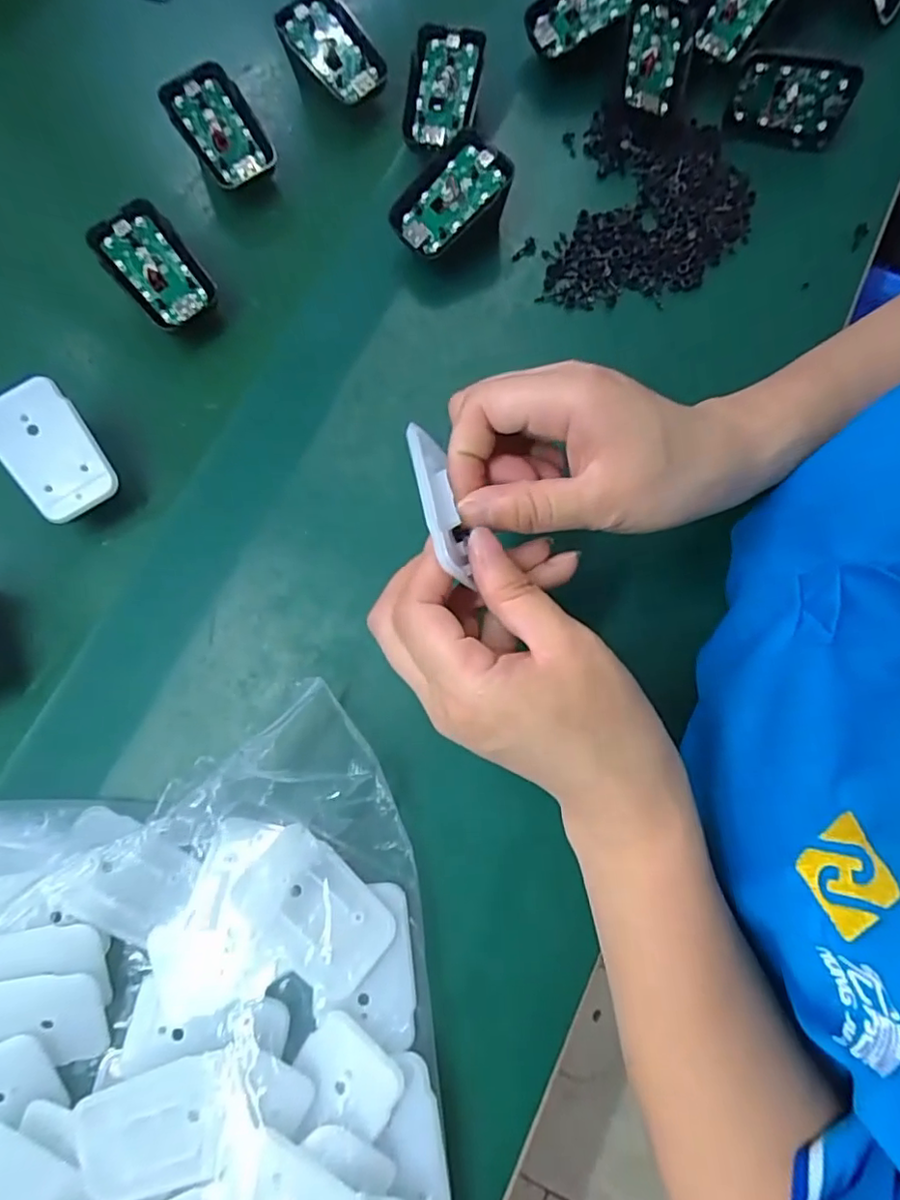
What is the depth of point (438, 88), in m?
0.354
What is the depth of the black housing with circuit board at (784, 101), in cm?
37.1
